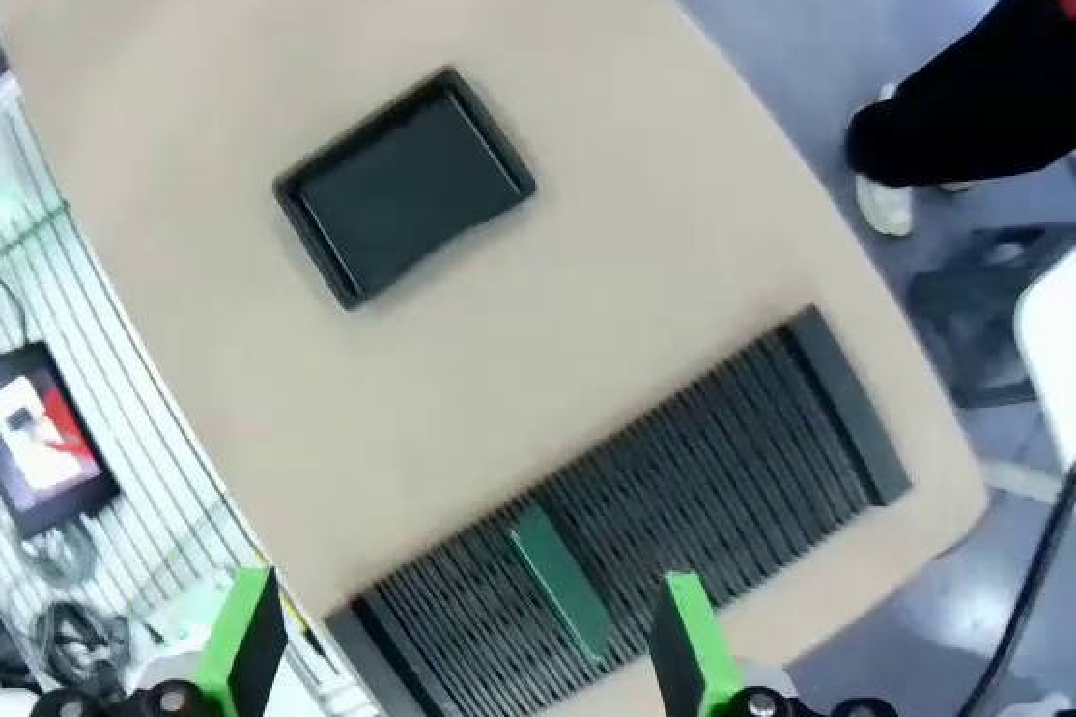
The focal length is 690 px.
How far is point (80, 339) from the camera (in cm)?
79.8
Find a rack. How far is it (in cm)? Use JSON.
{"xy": [709, 462], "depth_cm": 53.3}
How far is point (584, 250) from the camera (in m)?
0.561
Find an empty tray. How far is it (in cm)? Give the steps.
Location: (408, 209)
Edges: (307, 249), (497, 127)
Size in pixels = sqrt((497 - 307)**2 + (249 - 127)**2) = 226 px
True size ~ 19.0 cm
Depth = focal length * true size / size in pixels = 690 * 19.0 / 226 = 58.0 cm
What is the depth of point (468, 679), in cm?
57.3
